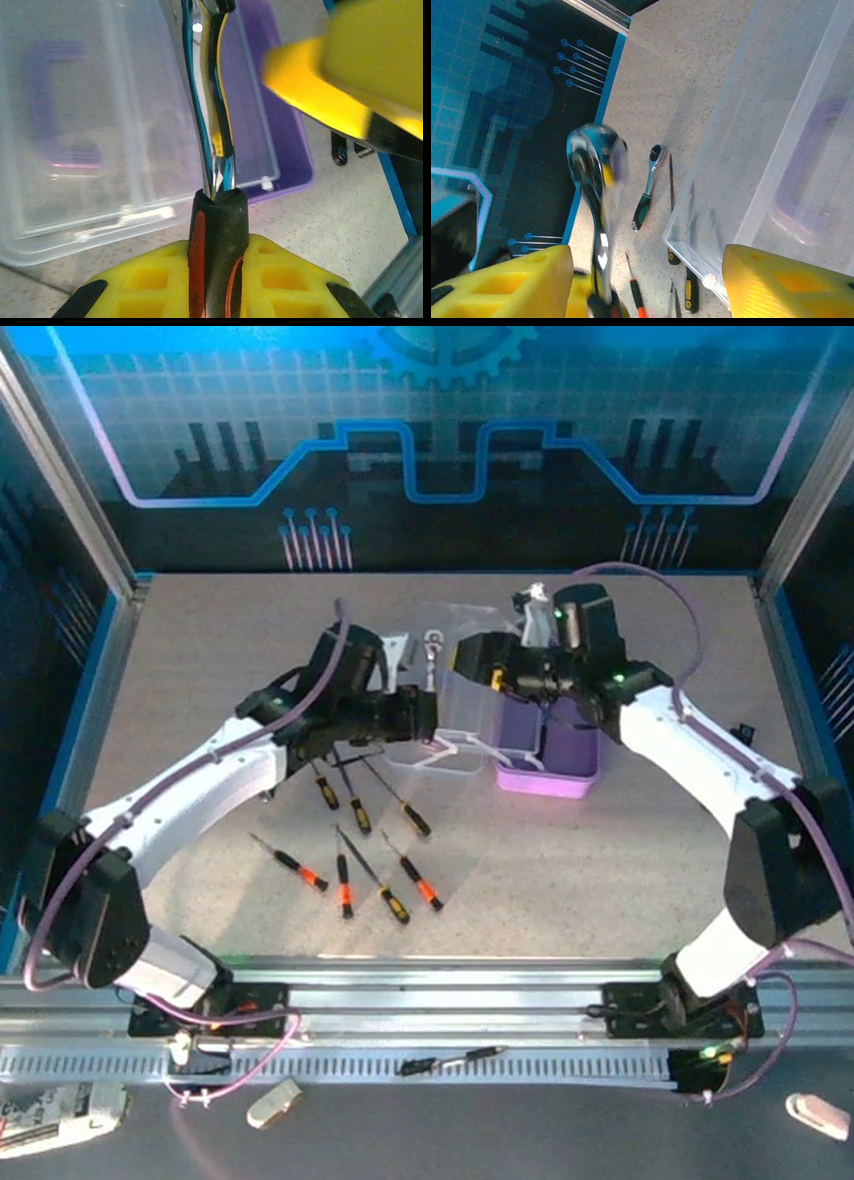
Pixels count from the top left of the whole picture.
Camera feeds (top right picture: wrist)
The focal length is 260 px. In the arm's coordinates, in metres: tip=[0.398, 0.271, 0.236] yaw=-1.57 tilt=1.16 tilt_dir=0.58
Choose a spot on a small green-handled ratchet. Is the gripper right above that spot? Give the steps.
Small green-handled ratchet: at (648, 189)
Spot straight below the gripper: (849, 266)
Error right in the picture ≈ -0.257 m
Error up in the picture ≈ 0.133 m
Picture right, in the arm's axes = (cos(yaw), sin(yaw)) = (cos(-1.57), sin(-1.57)) = (0.001, -1.000)
Picture up, in the arm's axes = (-sin(yaw), cos(yaw)) = (1.000, 0.001)
Move = error right × picture right + error up × picture up = -0.257 × (0.001, -1.000) + 0.133 × (1.000, 0.001) = (0.133, 0.257) m
Target = tip + move = (0.398, 0.271) + (0.133, 0.257) = (0.531, 0.528) m
Distance to move = √(0.133² + 0.257²) = 0.289 m
Lined up (within 0.02 m)? 0.289 ≥ 0.02, so no
